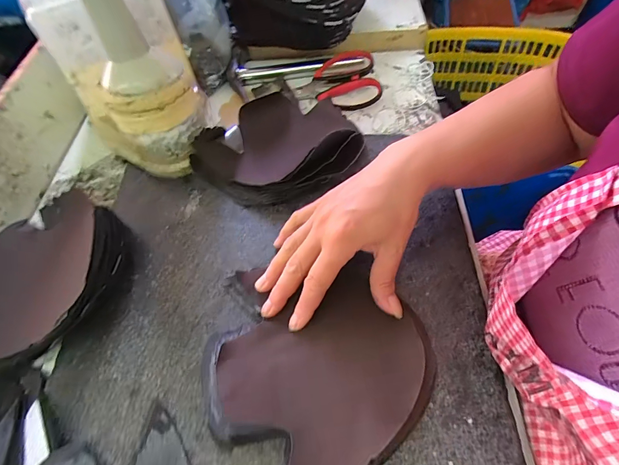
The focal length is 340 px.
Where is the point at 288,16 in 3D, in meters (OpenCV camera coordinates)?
(-0.028, -0.294, 0.458)

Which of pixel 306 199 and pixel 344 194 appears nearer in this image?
pixel 344 194

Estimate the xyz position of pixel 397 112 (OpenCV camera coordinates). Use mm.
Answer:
(123, -168, 472)

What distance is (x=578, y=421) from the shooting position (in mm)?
191

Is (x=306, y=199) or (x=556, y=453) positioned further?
(x=306, y=199)

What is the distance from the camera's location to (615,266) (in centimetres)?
19.6

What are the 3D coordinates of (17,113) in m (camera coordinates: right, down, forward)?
(-0.373, -0.151, 0.429)

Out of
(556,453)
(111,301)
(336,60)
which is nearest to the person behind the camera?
(556,453)

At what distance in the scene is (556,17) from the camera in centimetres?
140.1

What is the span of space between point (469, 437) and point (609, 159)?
216 mm

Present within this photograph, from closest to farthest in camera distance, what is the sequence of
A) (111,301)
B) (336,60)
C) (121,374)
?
(121,374)
(111,301)
(336,60)

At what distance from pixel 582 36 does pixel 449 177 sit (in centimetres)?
15.3

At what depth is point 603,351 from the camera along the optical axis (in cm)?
19.4

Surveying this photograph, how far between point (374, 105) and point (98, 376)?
45.4 cm

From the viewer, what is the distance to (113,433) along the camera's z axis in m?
0.273

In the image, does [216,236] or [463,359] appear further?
[216,236]

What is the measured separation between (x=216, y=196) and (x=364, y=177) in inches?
7.36

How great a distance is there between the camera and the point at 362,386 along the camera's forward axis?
0.877 feet

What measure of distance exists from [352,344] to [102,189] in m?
0.380

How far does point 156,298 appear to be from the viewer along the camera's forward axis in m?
0.336

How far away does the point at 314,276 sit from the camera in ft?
0.922

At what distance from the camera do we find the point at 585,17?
4.744ft

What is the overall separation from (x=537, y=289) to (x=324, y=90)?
387 mm
